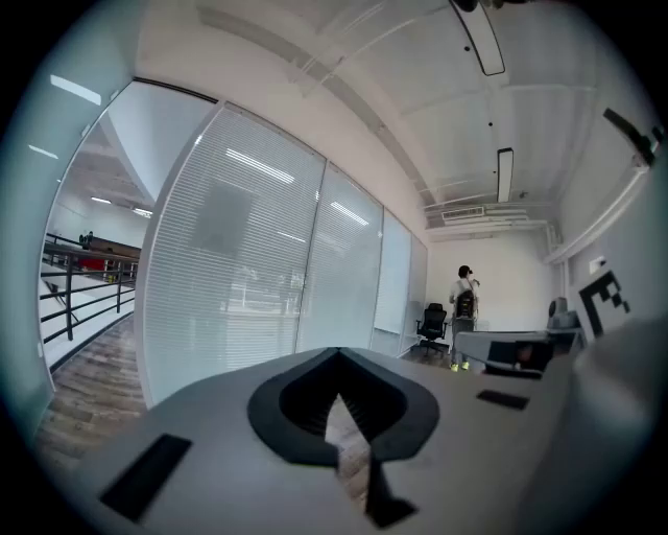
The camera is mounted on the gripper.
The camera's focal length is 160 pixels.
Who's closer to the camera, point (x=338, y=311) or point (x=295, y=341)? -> point (x=295, y=341)
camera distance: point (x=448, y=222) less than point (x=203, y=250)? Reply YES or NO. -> NO
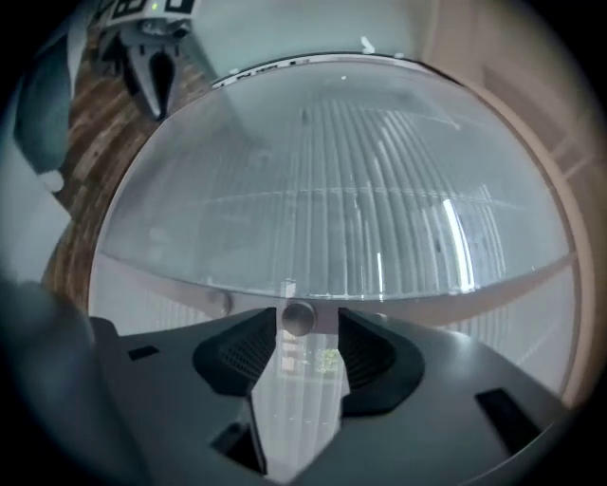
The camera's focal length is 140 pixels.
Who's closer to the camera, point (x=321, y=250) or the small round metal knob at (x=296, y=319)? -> small round metal knob at (x=296, y=319)
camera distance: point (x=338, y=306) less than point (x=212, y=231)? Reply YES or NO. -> YES
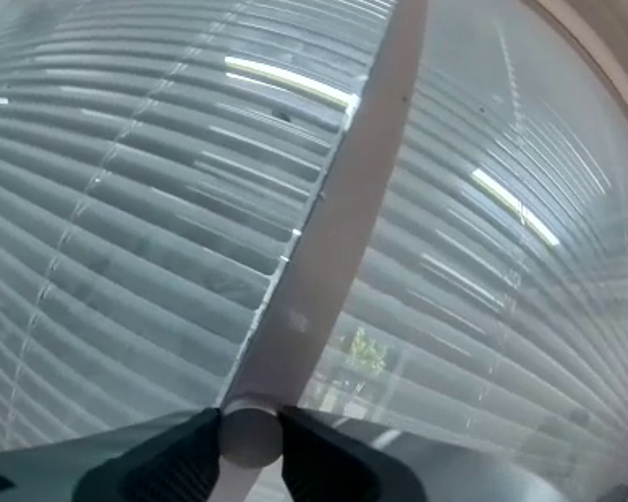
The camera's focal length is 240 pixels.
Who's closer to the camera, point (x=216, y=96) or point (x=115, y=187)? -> point (x=115, y=187)
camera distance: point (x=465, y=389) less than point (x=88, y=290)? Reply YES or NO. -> NO
